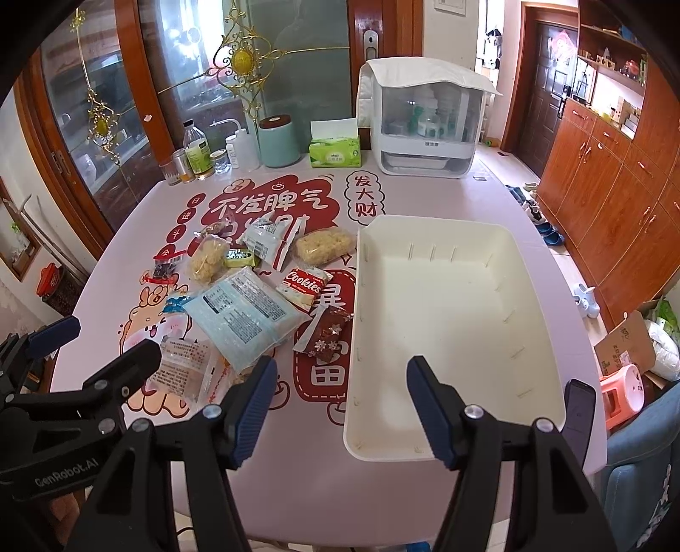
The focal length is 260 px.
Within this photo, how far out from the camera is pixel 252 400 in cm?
8.6

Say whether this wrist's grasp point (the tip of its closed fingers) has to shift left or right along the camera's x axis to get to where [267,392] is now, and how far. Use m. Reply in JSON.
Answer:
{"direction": "left", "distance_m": 0.033}

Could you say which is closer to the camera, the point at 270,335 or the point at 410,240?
the point at 270,335

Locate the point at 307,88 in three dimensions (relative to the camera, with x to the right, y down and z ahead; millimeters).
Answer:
(-91, -568, 558)

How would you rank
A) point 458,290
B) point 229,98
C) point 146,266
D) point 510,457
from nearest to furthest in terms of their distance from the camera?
point 510,457, point 458,290, point 146,266, point 229,98

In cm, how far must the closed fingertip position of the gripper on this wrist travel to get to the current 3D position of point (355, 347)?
13.3

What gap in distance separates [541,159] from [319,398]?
312.5 centimetres

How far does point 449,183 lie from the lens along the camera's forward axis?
56.9 centimetres

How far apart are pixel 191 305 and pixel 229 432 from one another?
32.3cm

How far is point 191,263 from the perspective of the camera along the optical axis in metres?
0.384

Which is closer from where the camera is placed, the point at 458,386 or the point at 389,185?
the point at 458,386

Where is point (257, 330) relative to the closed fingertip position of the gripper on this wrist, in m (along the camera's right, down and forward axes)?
(-0.106, 0.012, 0.187)

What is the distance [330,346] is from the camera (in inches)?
13.06

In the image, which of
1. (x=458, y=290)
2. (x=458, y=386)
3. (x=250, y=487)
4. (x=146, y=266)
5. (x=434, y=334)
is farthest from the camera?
(x=146, y=266)

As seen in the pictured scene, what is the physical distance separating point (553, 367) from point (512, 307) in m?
0.127

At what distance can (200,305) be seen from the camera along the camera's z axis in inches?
13.14

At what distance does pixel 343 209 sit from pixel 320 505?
508mm

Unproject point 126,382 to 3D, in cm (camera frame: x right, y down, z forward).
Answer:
(-9.5, 4.0, 8.1)

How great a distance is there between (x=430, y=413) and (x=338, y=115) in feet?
2.580

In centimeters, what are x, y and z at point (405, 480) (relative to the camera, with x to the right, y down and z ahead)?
(7.5, 21.8, 23.7)

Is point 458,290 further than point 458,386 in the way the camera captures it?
Yes

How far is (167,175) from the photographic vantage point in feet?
2.120

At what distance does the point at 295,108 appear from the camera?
1.995 feet

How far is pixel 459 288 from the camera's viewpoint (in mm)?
383

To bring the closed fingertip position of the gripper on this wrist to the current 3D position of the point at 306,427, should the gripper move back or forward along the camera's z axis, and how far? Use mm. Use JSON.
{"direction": "forward", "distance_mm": 153}

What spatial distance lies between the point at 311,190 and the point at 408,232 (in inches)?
11.51

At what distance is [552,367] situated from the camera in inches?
8.51
